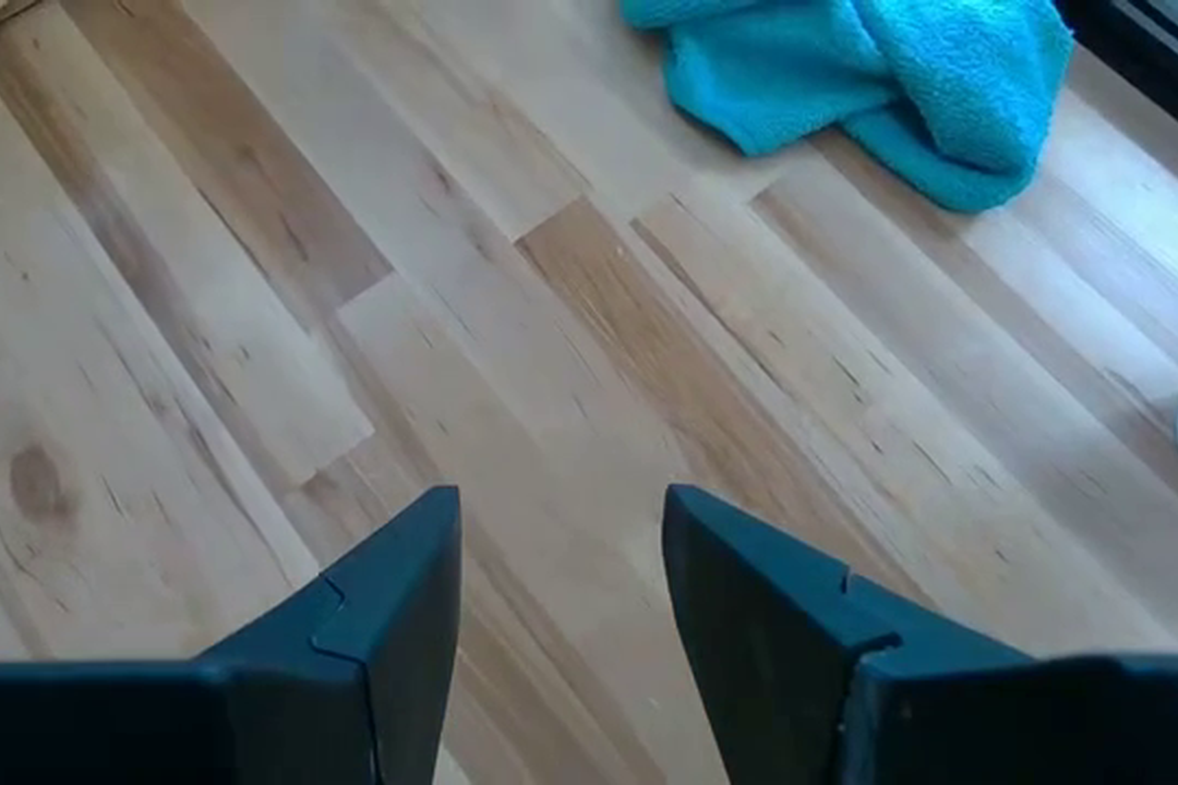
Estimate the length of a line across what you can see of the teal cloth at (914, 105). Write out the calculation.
Physical size ≈ 15.3 cm
Edges: (679, 105), (1052, 105)
Size in the image = 1052 − 679 = 373 px
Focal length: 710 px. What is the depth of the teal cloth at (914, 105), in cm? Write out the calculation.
Depth = focal length × physical size ÷ size in the image = 710 × 15.3 ÷ 373 = 29.1 cm
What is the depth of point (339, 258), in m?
0.286
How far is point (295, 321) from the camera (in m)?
0.277
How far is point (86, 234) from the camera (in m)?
0.286
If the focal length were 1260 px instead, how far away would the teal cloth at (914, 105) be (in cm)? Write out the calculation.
Depth = focal length × physical size ÷ size in the image = 1260 × 15.3 ÷ 373 = 51.7 cm
